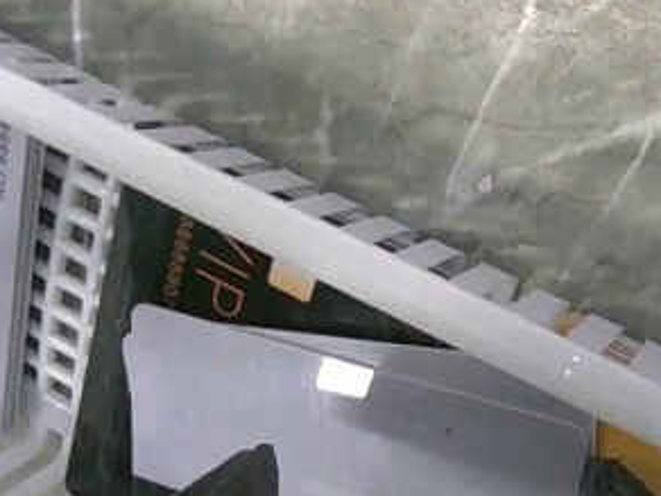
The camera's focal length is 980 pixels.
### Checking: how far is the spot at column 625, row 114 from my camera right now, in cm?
14.7cm

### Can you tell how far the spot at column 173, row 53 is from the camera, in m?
0.186m

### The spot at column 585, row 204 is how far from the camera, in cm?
15.4cm

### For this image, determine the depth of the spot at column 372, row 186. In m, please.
0.172m

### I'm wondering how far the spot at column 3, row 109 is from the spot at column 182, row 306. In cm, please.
4.6cm

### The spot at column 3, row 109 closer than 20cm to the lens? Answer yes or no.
Yes

